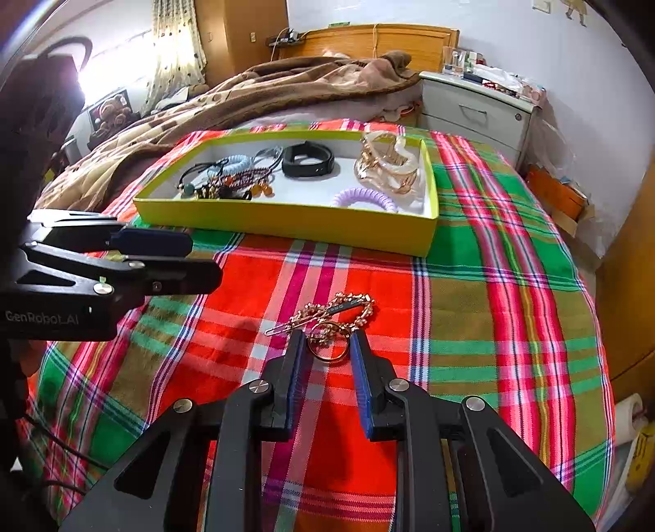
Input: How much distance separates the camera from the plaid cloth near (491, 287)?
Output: approx. 14.3 centimetres
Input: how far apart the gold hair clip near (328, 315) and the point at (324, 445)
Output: approx. 7.0 centimetres
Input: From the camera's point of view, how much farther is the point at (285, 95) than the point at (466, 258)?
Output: approx. 39.1 centimetres
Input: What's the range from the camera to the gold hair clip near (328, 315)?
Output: approx. 13.9 centimetres
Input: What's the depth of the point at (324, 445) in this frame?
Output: approx. 9.6 centimetres
